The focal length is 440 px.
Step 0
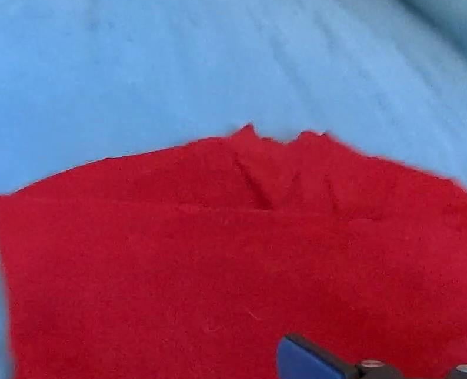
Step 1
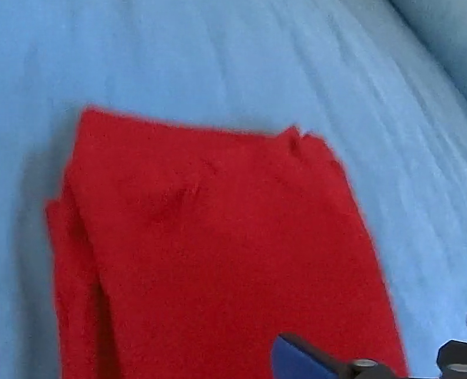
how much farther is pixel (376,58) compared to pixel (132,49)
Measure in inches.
11.5
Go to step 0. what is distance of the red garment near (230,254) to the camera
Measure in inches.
11.3
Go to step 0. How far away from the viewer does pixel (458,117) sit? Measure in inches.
23.4
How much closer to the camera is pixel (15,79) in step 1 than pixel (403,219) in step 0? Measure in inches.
3.1
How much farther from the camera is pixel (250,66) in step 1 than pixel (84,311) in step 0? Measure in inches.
8.7
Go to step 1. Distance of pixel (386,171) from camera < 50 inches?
Yes
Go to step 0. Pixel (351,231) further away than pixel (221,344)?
Yes
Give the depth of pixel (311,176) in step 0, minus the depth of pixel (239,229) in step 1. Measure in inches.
4.2
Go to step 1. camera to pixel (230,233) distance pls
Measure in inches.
10.5
